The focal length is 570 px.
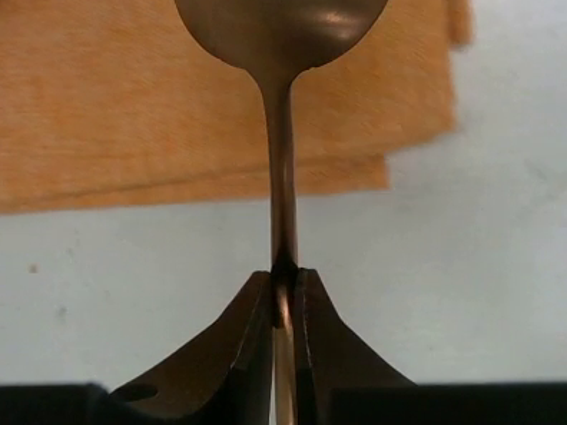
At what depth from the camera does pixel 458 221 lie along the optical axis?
241mm

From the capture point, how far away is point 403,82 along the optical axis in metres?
0.216

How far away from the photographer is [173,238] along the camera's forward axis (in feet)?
0.898

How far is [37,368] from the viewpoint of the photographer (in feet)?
1.014

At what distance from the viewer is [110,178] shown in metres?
0.257

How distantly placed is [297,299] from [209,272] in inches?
6.29

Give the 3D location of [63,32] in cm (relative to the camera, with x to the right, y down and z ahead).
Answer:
(-9.5, -7.8, 24.8)

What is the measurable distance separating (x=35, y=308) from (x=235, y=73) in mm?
167

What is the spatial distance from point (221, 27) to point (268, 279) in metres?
0.058

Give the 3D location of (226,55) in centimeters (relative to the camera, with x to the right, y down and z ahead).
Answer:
(-1.2, -3.4, 12.1)

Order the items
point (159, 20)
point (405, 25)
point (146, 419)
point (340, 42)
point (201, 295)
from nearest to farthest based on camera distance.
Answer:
point (146, 419)
point (340, 42)
point (405, 25)
point (159, 20)
point (201, 295)

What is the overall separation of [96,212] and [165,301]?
55mm

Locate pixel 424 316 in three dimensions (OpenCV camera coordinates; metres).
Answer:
(0.064, 0.047, 0.254)

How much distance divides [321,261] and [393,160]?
56 mm

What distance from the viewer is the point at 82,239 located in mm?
286

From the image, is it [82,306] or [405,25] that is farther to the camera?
[82,306]

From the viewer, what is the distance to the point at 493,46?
0.224m

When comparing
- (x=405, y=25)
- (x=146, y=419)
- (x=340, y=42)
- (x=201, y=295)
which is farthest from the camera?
(x=201, y=295)

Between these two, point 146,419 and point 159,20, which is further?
point 159,20

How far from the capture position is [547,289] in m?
0.239

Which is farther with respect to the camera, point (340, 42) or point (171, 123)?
point (171, 123)

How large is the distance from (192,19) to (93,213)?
18.3 cm

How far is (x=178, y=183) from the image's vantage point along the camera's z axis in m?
0.261
